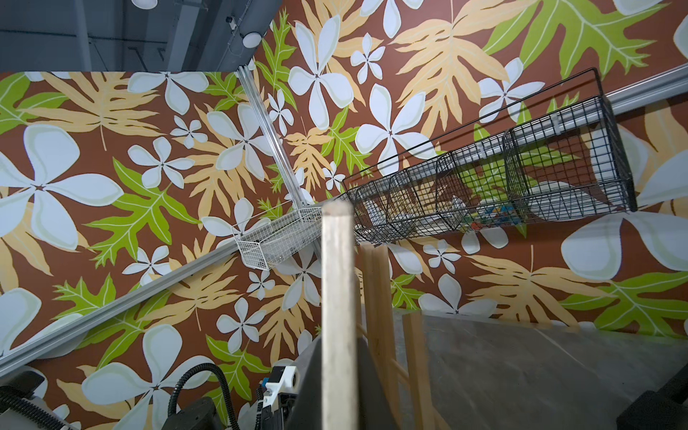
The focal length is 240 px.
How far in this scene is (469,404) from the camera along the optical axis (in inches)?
17.50

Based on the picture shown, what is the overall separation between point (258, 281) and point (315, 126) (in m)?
0.52

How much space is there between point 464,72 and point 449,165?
0.17 meters

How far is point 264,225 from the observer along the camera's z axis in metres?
0.82

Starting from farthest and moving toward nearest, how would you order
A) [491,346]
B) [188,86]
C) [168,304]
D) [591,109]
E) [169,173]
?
1. [188,86]
2. [169,173]
3. [168,304]
4. [491,346]
5. [591,109]

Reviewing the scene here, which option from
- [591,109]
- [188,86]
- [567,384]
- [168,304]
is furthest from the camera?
[188,86]

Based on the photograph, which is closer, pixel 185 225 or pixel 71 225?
pixel 71 225

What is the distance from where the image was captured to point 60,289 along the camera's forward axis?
521 millimetres

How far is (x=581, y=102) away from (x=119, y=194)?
96.5 centimetres

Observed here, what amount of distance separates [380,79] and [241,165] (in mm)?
535

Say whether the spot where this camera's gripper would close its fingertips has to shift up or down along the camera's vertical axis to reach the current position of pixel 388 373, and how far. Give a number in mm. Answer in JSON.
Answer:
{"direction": "down", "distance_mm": 57}

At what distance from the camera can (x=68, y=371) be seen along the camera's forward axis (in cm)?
51.3

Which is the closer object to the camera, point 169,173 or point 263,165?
point 169,173

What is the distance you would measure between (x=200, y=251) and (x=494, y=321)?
0.82 metres

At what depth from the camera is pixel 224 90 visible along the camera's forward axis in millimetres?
838

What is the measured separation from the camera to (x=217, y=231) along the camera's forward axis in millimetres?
755

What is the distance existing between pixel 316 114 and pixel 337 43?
0.19m

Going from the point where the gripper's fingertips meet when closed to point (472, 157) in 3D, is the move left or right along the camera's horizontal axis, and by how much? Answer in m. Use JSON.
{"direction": "right", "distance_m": 0.263}

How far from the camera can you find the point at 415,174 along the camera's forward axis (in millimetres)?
586

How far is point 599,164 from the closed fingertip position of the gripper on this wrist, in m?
0.51

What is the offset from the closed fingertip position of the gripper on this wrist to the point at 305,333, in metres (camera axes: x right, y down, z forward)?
(-0.139, 0.370, 0.814)

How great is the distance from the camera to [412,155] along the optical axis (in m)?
0.60

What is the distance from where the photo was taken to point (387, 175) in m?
0.63

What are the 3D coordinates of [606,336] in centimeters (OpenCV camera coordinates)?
(49.4, 21.3, 45.0)

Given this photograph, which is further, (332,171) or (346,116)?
(332,171)

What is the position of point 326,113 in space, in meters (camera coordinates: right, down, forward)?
(-0.047, -0.280, 0.718)

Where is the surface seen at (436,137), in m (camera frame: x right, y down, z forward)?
(0.201, -0.153, 0.516)
